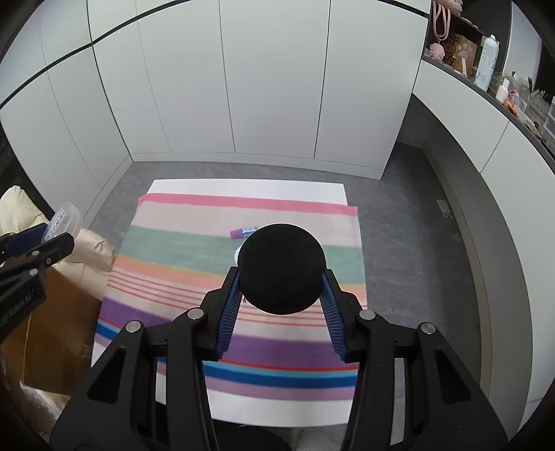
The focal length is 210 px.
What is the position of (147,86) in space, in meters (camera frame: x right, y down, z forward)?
(-0.746, -0.755, 0.878)

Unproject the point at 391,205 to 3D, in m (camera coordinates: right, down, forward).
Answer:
(0.642, -0.076, 1.100)

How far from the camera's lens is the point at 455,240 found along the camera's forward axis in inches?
37.40

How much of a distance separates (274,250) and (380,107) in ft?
3.485

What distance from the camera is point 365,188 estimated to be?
1.174m

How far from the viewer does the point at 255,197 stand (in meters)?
0.512

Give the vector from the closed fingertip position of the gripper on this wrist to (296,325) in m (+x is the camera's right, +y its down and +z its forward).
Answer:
(0.029, 0.148, 0.207)

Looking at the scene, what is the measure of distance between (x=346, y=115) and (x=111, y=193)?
1.573 metres

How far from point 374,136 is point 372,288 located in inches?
30.35

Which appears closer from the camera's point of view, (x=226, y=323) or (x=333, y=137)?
(x=226, y=323)

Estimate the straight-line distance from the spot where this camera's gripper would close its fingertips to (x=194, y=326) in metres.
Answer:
0.070

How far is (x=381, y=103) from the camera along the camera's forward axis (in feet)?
2.767

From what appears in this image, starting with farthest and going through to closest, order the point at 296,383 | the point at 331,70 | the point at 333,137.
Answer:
the point at 333,137 > the point at 331,70 > the point at 296,383

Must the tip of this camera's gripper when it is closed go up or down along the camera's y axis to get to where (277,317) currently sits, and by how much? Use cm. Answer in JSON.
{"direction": "down", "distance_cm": 13.5}

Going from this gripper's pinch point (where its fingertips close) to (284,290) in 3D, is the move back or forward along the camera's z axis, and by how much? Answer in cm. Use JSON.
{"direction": "back", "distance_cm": 2.5}

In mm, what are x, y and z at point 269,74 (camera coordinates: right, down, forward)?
(-45, -668, 828)

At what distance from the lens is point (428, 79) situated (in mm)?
586

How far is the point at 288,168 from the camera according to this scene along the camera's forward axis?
4.137ft

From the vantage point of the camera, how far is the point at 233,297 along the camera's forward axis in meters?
0.095

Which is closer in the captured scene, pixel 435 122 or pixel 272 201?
pixel 272 201

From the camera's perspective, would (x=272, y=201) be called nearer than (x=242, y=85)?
Yes

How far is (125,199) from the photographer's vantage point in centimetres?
112.7

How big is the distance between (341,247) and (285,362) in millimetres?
251

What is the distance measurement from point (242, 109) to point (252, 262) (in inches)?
42.30

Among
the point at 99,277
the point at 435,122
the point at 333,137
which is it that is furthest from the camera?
the point at 435,122

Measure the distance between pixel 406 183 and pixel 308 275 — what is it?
140.8 centimetres

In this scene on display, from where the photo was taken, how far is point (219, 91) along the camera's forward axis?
91.8cm
